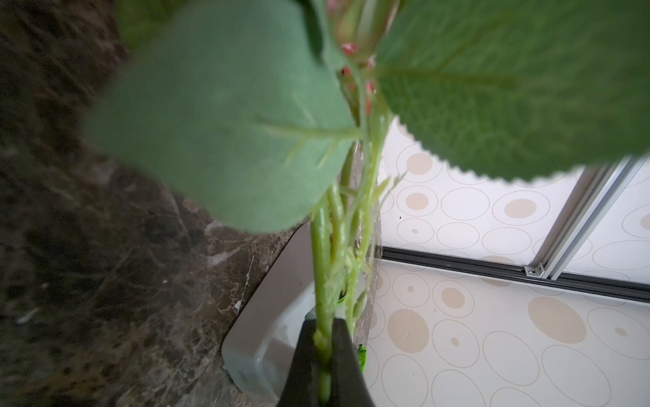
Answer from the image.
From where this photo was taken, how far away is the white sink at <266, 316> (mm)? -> 133
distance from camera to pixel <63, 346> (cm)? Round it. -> 7
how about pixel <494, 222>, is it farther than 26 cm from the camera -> yes
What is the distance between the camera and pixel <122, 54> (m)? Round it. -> 0.08
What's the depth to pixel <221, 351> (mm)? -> 125
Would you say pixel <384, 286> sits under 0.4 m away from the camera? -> no
